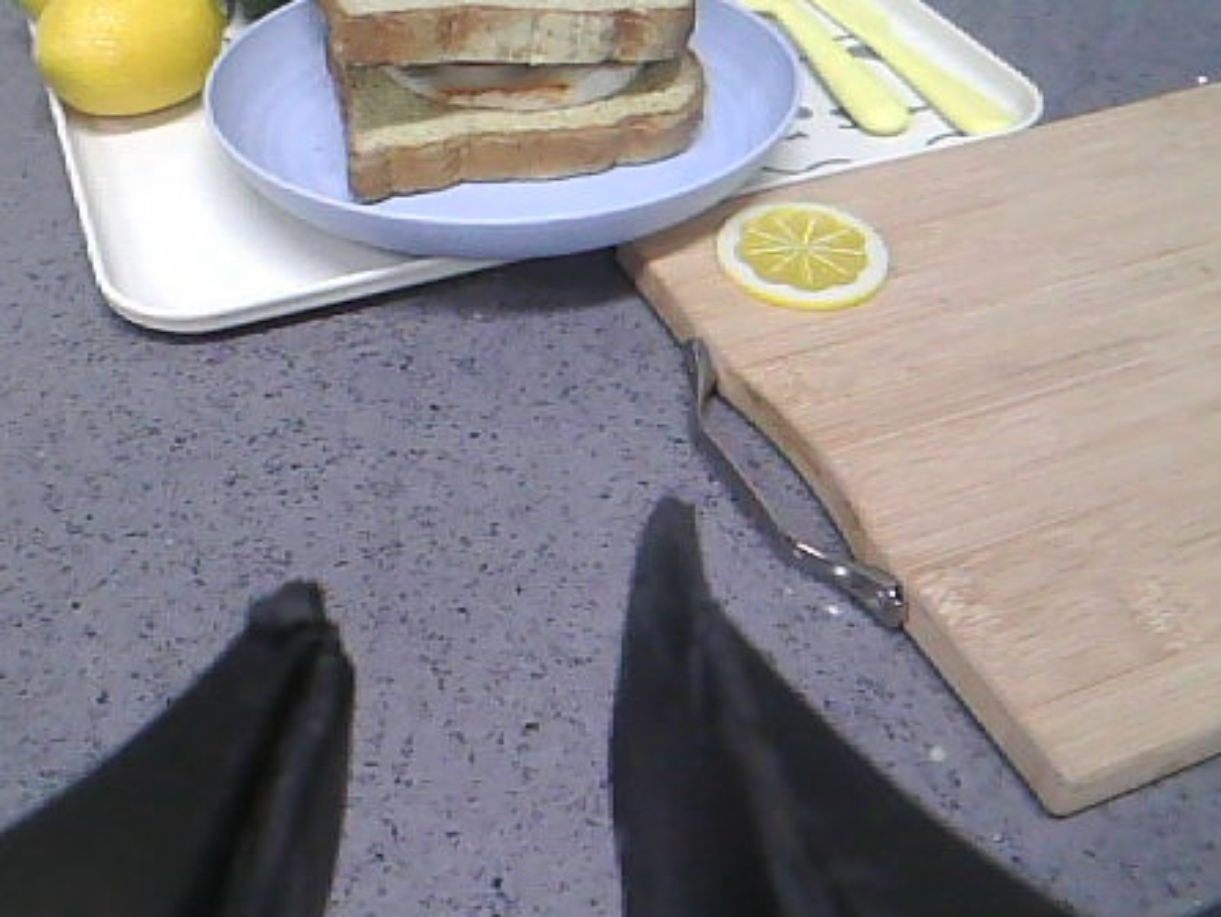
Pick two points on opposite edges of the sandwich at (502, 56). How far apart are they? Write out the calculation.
Physical size: about 13.6 cm
Endpoints: (331, 78), (690, 33)
Size in the image = sqrt((690 - 331)^2 + (78 - 33)^2) = 362 px
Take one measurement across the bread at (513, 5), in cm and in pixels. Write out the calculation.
Physical size: about 13.3 cm
Endpoints: (322, 8), (694, 3)
Size in the image = sqrt((694 - 322)^2 + (8 - 3)^2) = 372 px
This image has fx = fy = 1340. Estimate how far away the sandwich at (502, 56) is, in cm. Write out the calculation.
Distance from the camera = focal length * physical size / size in the image = 1340 * 13.6 / 362 = 50.3 cm
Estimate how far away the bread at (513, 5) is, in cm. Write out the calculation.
Distance from the camera = focal length * physical size / size in the image = 1340 * 13.3 / 372 = 47.9 cm
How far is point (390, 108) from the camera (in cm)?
49.6
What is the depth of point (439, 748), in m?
0.331
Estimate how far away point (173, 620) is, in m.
0.359
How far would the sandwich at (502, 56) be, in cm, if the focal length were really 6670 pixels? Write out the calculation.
Distance from the camera = focal length * physical size / size in the image = 6670 * 13.6 / 362 = 250.6 cm
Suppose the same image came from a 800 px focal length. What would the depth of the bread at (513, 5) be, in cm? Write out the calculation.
Distance from the camera = focal length * physical size / size in the image = 800 * 13.3 / 372 = 28.6 cm
